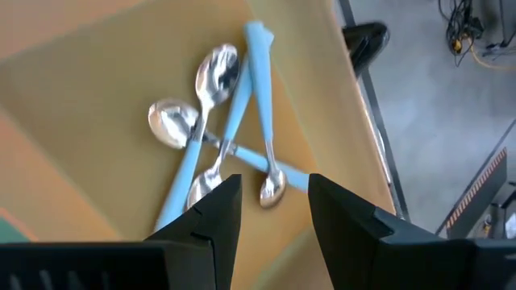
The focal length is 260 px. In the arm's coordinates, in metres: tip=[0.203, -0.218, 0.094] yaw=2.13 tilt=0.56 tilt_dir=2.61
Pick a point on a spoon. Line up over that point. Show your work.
Spoon: pixel (218, 72)
Going straight down, the gripper lands at: (207, 157)
Offset right in the picture ≈ 0.006 m
Offset up in the picture ≈ 0.060 m
Picture right, in the arm's axes = (cos(yaw), sin(yaw)) = (cos(2.13), sin(2.13)) = (-0.531, 0.848)
Picture up, in the arm's axes = (-sin(yaw), cos(yaw)) = (-0.848, -0.531)
Move = offset right × picture right + offset up × picture up = 0.006 × (-0.531, 0.848) + 0.060 × (-0.848, -0.531) = (-0.054, -0.027) m
New position = tip + move = (0.203, -0.218) + (-0.054, -0.027) = (0.149, -0.245) m
Length of the move = √((-0.054)² + (-0.027)²) = 0.060 m
Lined up before moving (within 0.02 m)? 0.060 ≥ 0.02, so no
